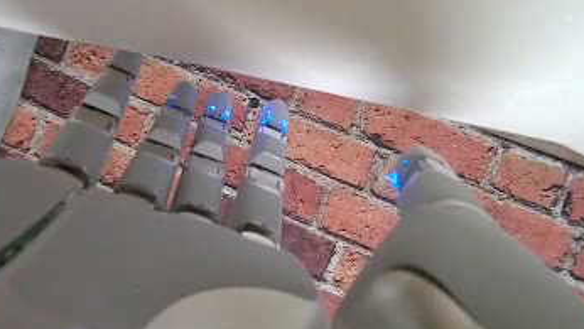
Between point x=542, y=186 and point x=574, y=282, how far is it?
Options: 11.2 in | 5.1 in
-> 5.1 in
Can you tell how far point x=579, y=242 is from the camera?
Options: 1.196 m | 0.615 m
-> 0.615 m
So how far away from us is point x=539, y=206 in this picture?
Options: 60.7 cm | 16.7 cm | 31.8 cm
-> 60.7 cm
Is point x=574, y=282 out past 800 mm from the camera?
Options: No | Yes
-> No
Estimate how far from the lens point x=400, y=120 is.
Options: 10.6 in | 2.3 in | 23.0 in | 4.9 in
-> 23.0 in
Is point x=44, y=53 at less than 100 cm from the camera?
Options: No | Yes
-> Yes
